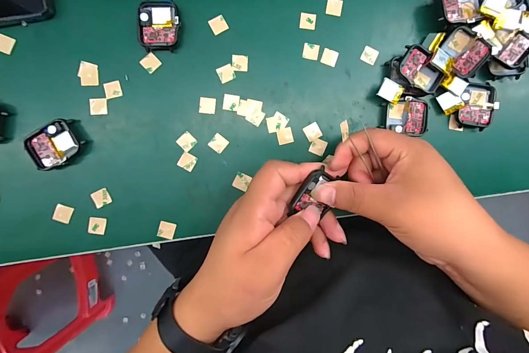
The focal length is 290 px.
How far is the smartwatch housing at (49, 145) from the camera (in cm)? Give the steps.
Edges: (27, 152), (74, 121)
True size ≈ 5.3 cm
Size in pixels = √((74 - 27)² + (152 - 121)²) = 56 px
Distance from the camera = focal length × true size / size in pixels = 290 × 5.3 / 56 = 27.4 cm
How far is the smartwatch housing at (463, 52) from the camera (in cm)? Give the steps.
Edges: (445, 39), (482, 66)
True size ≈ 4.4 cm
Size in pixels = √((482 - 445)² + (66 - 39)²) = 46 px
Distance from the camera = focal length × true size / size in pixels = 290 × 4.4 / 46 = 27.7 cm
